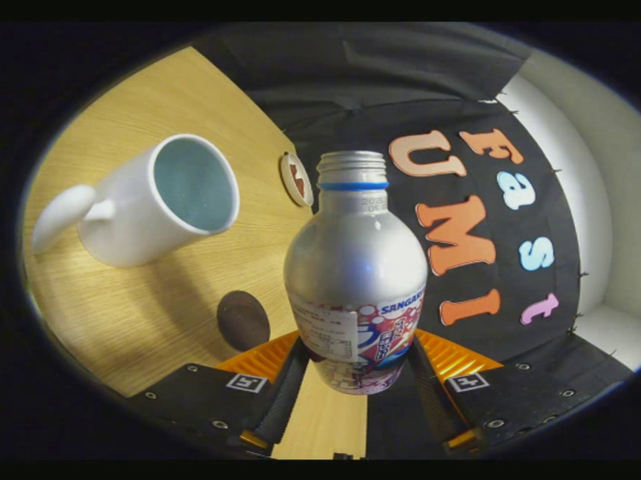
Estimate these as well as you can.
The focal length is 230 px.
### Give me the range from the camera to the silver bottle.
8.5 cm

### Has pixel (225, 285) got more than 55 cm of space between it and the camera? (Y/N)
N

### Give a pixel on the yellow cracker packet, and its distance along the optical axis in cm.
no yellow cracker packet visible

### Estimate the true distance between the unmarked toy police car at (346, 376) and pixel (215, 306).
unmarked toy police car not found

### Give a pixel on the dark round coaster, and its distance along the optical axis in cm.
(243, 319), 26.7 cm

